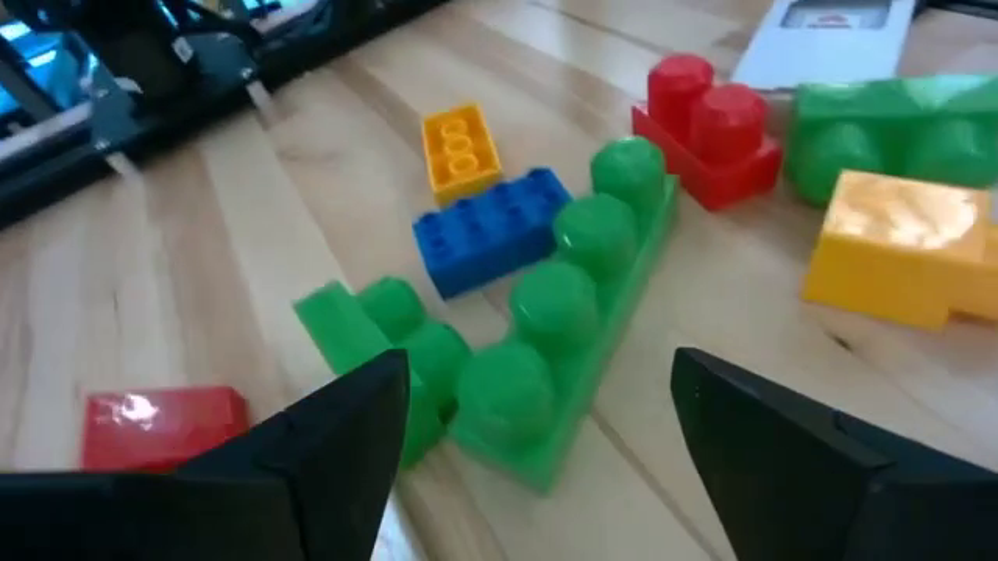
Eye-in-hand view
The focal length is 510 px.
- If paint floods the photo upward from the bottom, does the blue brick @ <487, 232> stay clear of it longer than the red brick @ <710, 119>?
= no
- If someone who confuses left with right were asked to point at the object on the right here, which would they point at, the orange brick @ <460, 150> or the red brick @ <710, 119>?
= the orange brick
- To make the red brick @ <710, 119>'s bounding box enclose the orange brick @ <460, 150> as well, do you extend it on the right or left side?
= left
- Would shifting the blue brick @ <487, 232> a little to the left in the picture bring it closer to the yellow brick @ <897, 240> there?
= no
